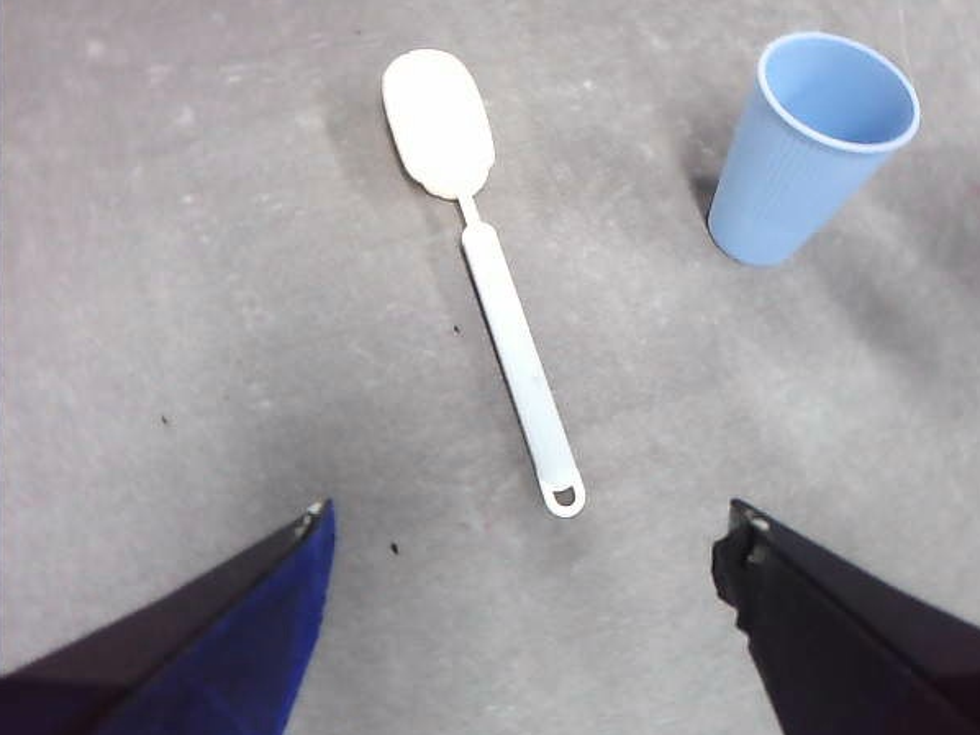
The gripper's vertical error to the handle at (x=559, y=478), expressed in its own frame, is 0.099 m down.
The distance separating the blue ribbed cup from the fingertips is 0.362 m.
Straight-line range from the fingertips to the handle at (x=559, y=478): 0.227 m.
